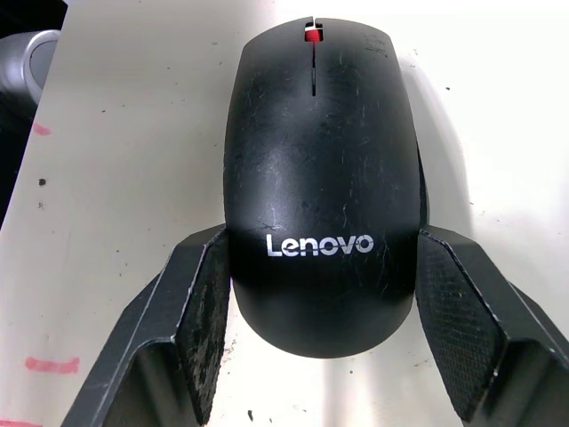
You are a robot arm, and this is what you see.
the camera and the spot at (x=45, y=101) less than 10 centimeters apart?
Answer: Nope
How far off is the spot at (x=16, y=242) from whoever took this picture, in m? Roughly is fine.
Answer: 0.13 meters
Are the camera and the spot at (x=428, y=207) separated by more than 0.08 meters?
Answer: Yep
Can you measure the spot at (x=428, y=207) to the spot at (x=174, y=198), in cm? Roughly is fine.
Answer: 9 centimeters
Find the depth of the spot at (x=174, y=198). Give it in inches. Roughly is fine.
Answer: 5 inches
